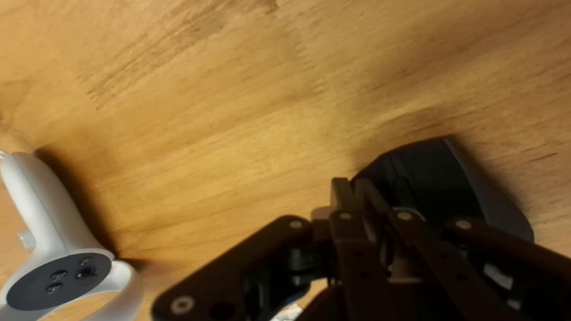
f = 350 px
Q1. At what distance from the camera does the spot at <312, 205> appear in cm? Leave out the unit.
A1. 20.9

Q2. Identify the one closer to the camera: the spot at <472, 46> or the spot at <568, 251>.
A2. spot at <472, 46>

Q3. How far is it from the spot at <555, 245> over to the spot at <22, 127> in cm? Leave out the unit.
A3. 33.2

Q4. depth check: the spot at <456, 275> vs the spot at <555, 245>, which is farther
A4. spot at <555, 245>

